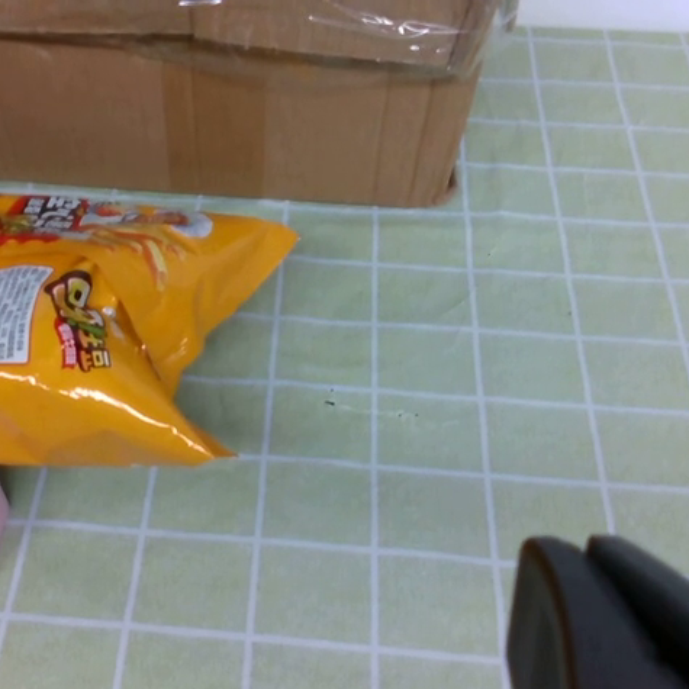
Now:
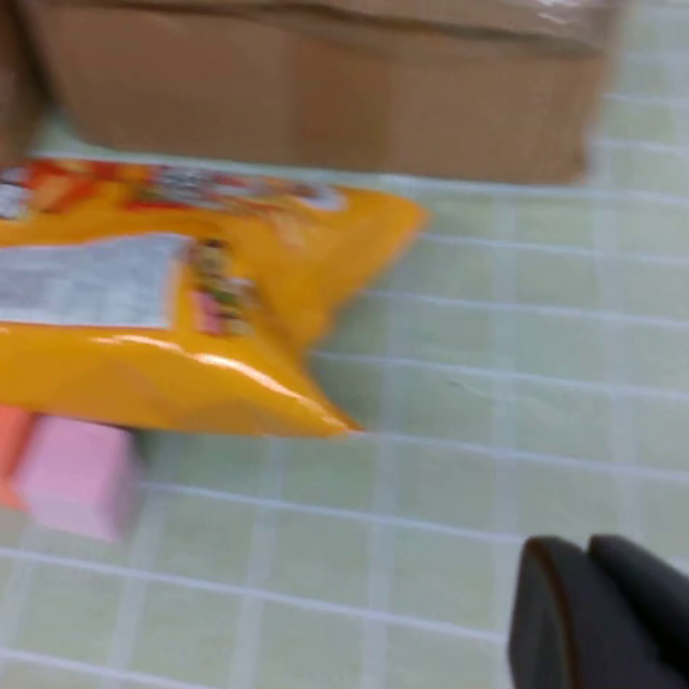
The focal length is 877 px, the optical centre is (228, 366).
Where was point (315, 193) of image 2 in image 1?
[187, 221]
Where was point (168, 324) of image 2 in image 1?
[30, 358]
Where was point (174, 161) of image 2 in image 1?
[53, 190]
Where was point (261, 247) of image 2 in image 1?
[126, 276]
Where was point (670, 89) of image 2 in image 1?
[534, 110]
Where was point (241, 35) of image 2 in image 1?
[108, 65]
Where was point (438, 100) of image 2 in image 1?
[306, 127]
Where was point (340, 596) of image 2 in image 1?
[219, 624]
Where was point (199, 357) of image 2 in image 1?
[62, 391]
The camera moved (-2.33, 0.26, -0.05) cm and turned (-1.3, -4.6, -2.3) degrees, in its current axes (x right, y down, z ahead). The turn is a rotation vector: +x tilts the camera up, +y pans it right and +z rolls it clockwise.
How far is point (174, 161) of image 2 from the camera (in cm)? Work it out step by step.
In image 1: (53, 190)
Lens distortion: small
Without the rotation = (53, 190) rotated by (1.3, 4.6, 2.3) degrees = (132, 166)
Shift in x = 132 - 174 = -42 px
Pixels from centre = 132 - 228 = -96 px
Depth = (focal length · move right - pixels from centre · move ahead) / shift = (877 · (-2.33) - (-96) · (-0.05)) / (-42) = (-2043.41 - 4.8) / (-42) = -2048.21 / (-42) = 48.8 cm
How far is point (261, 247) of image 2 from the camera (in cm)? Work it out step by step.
In image 1: (126, 276)
Lens distortion: small
Without the rotation = (126, 276) rotated by (1.3, 4.6, 2.3) degrees = (201, 254)
Shift in x = 201 - 261 = -60 px
Pixels from centre = 201 - 228 = -27 px
Depth = (focal length · move right - pixels from centre · move ahead) / shift = (877 · (-2.33) - (-27) · (-0.05)) / (-60) = (-2043.41 - 1.35) / (-60) = -2044.76 / (-60) = 34.1 cm
